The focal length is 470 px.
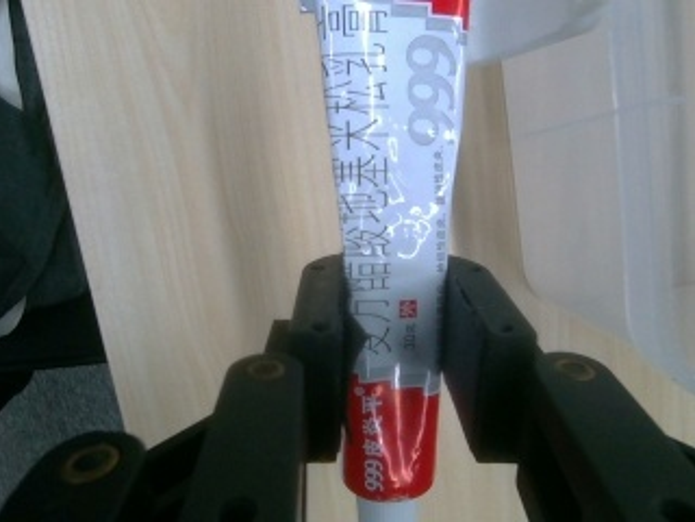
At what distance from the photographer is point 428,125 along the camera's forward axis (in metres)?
0.08

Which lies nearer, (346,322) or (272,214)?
(346,322)

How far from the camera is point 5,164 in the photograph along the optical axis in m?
0.28

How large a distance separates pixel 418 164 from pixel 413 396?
0.04 meters

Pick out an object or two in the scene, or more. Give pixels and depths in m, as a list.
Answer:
- red-and-white ointment tube (398,218): 0.084 m

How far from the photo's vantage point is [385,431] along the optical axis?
0.297ft

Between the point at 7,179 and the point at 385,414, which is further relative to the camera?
the point at 7,179

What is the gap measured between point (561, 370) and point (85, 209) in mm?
215

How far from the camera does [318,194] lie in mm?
228

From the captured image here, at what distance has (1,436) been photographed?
2.631 feet

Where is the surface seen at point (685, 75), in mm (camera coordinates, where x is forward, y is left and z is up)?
(237, -171, 94)

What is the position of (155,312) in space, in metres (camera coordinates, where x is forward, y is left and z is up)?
(0.228, 0.093, -0.025)

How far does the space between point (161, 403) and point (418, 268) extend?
195 mm

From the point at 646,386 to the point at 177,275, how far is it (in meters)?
0.26

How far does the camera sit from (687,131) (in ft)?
0.80

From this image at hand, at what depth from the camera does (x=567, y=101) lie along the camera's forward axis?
0.18 metres

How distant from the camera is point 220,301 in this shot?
0.23 metres

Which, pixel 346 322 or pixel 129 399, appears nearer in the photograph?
pixel 346 322
